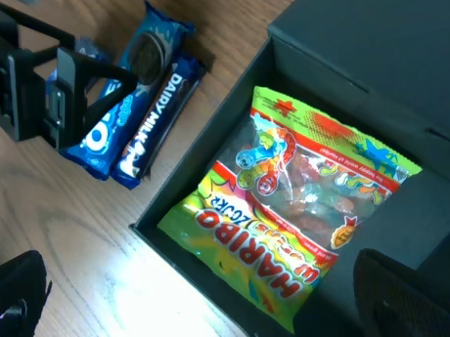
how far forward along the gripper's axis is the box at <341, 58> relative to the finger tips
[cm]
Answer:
About 14.8 cm
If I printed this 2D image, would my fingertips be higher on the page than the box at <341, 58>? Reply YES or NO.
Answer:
NO
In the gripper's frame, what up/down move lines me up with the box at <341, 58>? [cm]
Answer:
Up by 4.5 cm
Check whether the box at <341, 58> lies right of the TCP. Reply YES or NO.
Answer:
YES
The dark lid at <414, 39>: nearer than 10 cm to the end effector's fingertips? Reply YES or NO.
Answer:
NO
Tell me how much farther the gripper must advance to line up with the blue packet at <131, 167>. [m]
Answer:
About 0.208 m
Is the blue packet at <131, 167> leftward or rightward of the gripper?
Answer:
Left
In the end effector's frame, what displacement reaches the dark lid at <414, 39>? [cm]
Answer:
Right by 14.9 cm, up by 5.7 cm, forward by 15.9 cm
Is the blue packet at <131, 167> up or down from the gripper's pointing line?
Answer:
Down
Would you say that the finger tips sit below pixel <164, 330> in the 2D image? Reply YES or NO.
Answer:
NO
